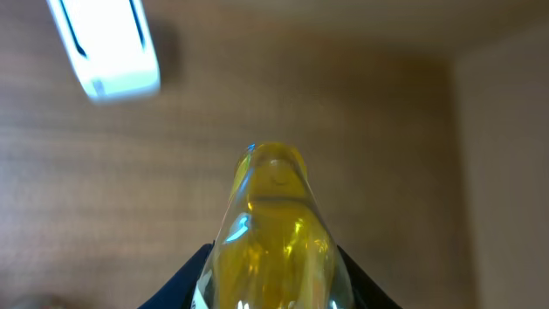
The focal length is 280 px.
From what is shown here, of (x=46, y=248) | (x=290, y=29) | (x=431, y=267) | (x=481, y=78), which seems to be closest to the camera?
(x=46, y=248)

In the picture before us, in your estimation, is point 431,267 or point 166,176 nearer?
point 166,176

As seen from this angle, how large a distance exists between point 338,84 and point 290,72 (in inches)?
3.64

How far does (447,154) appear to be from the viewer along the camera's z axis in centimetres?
56.9

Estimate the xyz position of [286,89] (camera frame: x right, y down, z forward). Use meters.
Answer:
(0.020, -0.106, 0.460)

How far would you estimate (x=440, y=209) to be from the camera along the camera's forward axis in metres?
0.541

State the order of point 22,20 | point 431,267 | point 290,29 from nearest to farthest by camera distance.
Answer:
1. point 22,20
2. point 290,29
3. point 431,267

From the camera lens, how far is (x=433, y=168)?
0.550m

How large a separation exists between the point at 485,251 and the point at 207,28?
652mm

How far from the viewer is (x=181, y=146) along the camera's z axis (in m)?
0.390

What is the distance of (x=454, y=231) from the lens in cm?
54.6

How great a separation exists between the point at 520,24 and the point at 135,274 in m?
0.738

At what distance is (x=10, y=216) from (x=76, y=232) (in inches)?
2.64

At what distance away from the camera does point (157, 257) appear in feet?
1.180

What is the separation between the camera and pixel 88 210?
0.341 meters

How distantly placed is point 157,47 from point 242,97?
0.137 m

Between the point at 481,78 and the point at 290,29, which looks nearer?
the point at 290,29

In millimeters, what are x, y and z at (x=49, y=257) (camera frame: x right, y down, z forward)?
(-258, 119, 320)

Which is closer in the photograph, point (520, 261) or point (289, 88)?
point (289, 88)

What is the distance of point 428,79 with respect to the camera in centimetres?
57.9

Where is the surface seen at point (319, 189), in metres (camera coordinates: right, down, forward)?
(0.071, 0.057, 0.455)

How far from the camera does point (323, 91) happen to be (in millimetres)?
484

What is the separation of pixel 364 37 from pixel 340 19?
0.057m
